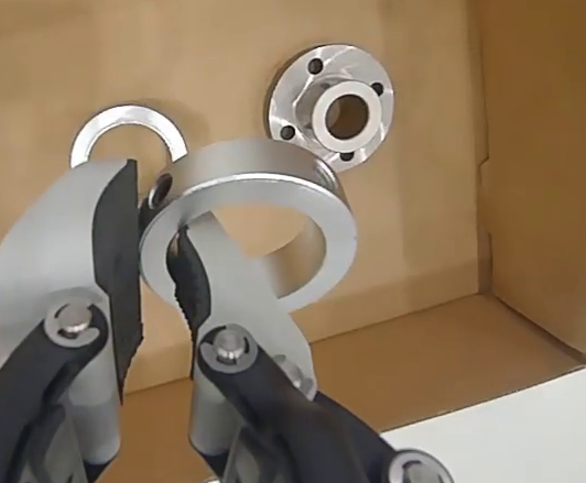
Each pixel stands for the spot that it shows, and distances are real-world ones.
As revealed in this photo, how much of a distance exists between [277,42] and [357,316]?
0.465 feet

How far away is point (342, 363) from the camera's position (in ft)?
0.895

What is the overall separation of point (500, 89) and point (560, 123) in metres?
0.032

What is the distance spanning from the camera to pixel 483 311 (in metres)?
0.293

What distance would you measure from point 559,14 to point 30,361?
216mm

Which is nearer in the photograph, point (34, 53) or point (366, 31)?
point (34, 53)

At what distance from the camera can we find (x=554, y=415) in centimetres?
35.9

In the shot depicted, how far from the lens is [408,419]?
240 mm

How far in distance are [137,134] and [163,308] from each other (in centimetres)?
8.4

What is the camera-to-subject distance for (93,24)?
197 mm

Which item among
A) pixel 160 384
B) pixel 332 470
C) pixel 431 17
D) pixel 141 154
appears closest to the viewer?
pixel 332 470

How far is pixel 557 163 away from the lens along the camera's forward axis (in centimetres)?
23.6

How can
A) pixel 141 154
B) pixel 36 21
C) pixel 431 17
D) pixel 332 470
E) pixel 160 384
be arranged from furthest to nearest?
1. pixel 160 384
2. pixel 431 17
3. pixel 141 154
4. pixel 36 21
5. pixel 332 470

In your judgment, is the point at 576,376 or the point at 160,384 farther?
the point at 576,376

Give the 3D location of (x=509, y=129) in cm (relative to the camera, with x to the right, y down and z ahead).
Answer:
(9.2, -4.9, 25.4)

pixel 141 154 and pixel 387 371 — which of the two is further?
pixel 387 371

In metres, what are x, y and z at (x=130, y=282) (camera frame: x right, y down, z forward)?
(-0.035, 0.009, 0.114)

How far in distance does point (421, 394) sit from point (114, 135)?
0.571ft

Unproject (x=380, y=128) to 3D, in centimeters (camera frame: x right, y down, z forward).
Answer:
(3.8, -5.0, 24.7)

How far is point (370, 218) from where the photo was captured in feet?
0.882

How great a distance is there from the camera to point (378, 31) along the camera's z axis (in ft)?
0.782

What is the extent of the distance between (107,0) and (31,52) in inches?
1.48

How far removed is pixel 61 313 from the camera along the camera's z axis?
0.087 metres
